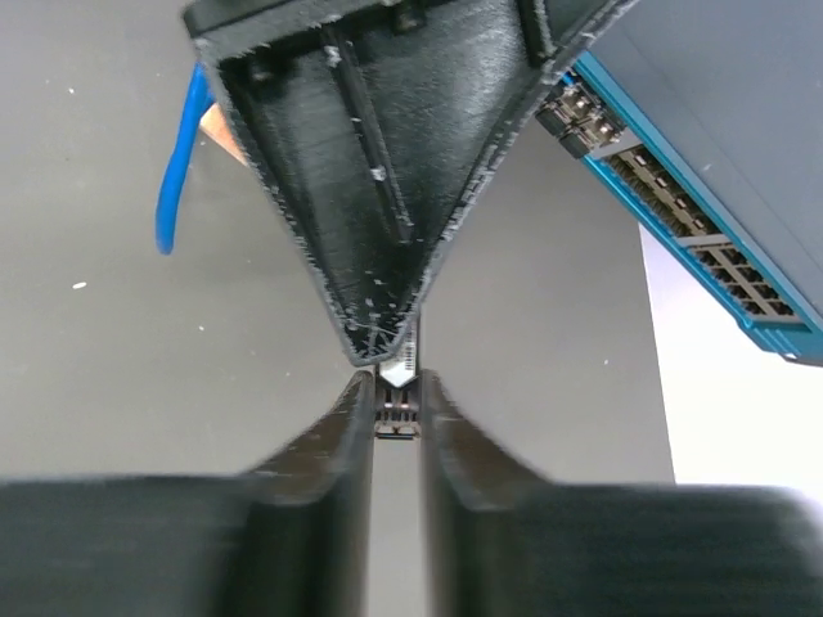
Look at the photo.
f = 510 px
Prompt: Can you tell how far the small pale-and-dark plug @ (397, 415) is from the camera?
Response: 14.8 cm.

